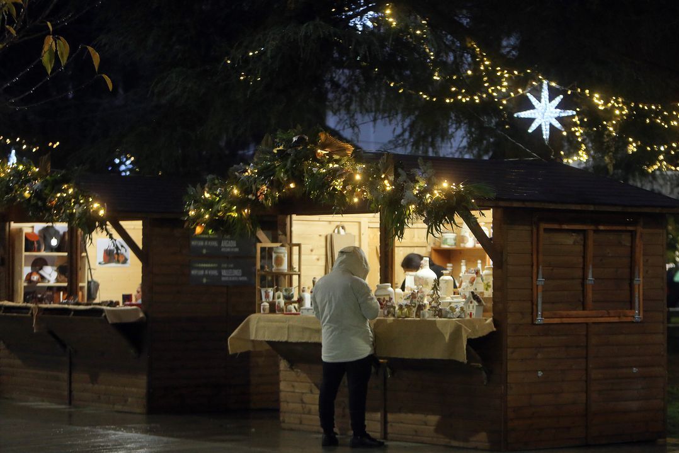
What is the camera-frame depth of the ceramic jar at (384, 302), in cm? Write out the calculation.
Edge pixels: (384, 283), (385, 316)
True size across the view ≈ 28.4 cm
Size in pixels = √((385 − 384)² + (316 − 283)²) = 33 px
Focal length ≈ 1180 px
Distance = focal length × true size ÷ size in pixels = 1180 × 28.4 ÷ 33 = 1015.5 cm
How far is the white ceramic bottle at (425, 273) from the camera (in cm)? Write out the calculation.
Edge pixels: (428, 258), (415, 285)
True size across the view ≈ 25.9 cm
Size in pixels = √((428 − 415)² + (285 − 258)²) = 30 px
Distance = focal length × true size ÷ size in pixels = 1180 × 25.9 ÷ 30 = 1018.7 cm
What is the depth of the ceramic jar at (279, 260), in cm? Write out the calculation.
Edge pixels: (279, 245), (279, 272)
True size across the view ≈ 25.1 cm
Size in pixels = 272 − 245 = 27 px
Distance = focal length × true size ÷ size in pixels = 1180 × 25.1 ÷ 27 = 1097.0 cm
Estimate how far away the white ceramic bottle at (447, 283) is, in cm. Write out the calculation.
Edge pixels: (446, 270), (446, 296)
True size across the view ≈ 22.3 cm
Size in pixels = 296 − 270 = 26 px
Distance = focal length × true size ÷ size in pixels = 1180 × 22.3 ÷ 26 = 1012.1 cm
